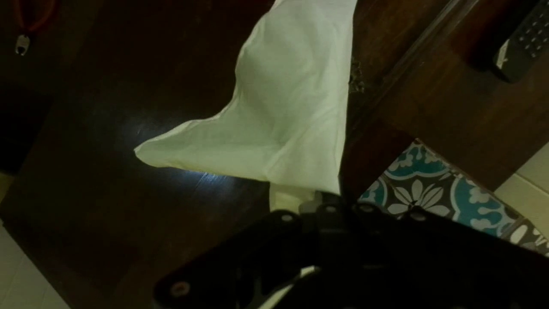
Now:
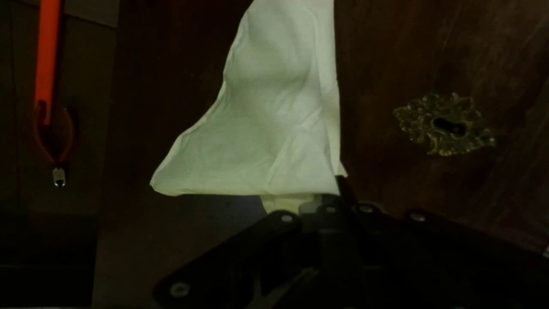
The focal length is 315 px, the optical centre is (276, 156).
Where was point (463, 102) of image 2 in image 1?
[356, 63]
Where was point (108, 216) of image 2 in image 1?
[73, 85]
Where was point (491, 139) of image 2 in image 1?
[362, 88]
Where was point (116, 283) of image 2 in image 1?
[57, 146]
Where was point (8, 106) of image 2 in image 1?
out of view
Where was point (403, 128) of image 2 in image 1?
hidden
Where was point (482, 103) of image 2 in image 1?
[364, 66]
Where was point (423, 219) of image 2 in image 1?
on the gripper
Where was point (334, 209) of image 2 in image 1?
on the gripper
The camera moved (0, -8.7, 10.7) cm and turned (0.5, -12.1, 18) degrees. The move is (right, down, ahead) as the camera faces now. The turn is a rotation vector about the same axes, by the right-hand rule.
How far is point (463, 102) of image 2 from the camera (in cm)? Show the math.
Match in image 1: (356, 63)
Lens distortion: small
Without the rotation = (356, 63) rotated by (-0.5, 12.1, -18) degrees = (395, 27)
Parallax in y = 27 - 102 = -75 px
Pixels from centre = 27 - 156 = -129 px
Depth = (focal length * move down - pixels from centre * move ahead) / parallax = (315 * (-8.7) - (-129) * 10.7) / (-75) = (-2740.5 - (-1380.3)) / (-75) = -1360.2 / (-75) = 18.1 cm
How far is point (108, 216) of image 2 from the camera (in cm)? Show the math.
Match in image 1: (73, 85)
Lens distortion: small
Without the rotation = (73, 85) rotated by (-0.5, 12.1, -18) degrees = (146, 145)
Parallax in y = 145 - 216 = -71 px
Pixels from centre = 145 - 156 = -11 px
Depth = (focal length * move down - pixels from centre * move ahead) / parallax = (315 * (-8.7) - (-11) * 10.7) / (-71) = (-2740.5 - (-117.7)) / (-71) = -2622.8 / (-71) = 36.9 cm
